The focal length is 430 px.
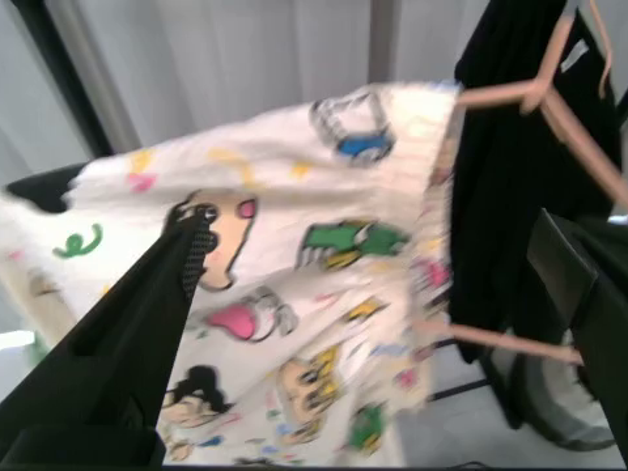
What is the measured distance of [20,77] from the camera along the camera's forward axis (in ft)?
2.680

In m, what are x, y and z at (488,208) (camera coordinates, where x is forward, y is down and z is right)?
(0.667, -0.043, 0.281)

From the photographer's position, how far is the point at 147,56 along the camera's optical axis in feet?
2.771

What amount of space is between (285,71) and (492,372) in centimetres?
96.4

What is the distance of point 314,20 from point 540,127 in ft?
1.693

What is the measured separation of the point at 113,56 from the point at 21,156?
32.0 centimetres

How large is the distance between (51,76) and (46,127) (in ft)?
0.396

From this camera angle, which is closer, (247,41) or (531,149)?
(531,149)

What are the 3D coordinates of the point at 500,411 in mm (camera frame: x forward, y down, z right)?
(1118, 479, 508)

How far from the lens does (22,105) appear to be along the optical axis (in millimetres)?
857

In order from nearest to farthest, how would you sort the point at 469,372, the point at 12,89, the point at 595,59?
the point at 595,59
the point at 12,89
the point at 469,372

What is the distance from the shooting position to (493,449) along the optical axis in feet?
3.478

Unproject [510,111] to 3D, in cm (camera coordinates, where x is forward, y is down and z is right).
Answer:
(55.8, -16.7, 26.6)

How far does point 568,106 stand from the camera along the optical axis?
1.661 feet

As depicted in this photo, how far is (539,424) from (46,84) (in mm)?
1320

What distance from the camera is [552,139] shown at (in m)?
0.540

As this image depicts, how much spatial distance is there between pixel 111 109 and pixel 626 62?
1231mm

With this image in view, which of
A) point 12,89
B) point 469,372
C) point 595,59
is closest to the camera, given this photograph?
point 595,59

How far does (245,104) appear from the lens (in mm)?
963

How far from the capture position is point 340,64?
36.80 inches

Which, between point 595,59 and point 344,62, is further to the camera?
point 344,62

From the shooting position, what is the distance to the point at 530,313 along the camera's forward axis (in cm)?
73.3

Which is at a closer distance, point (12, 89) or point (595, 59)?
point (595, 59)
